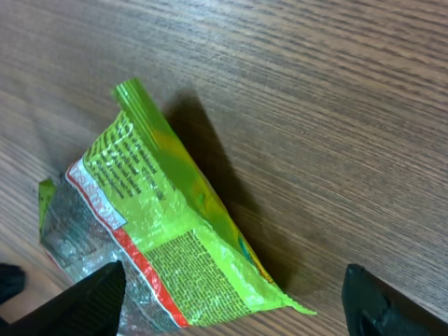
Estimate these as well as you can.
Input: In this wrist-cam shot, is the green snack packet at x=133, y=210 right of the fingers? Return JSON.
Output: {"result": false}
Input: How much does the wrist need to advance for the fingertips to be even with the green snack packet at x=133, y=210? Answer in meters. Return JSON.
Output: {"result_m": 0.059}
